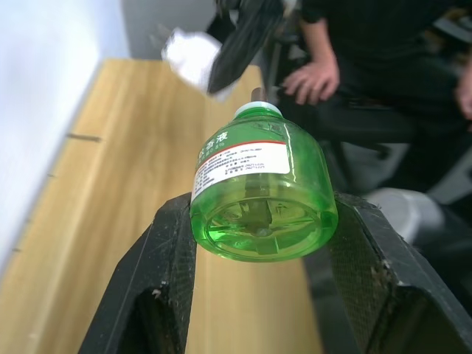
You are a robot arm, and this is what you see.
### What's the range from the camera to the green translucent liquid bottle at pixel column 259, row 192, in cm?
That's 7.2 cm.

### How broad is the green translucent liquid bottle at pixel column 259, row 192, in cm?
The green translucent liquid bottle at pixel column 259, row 192: about 4.0 cm.

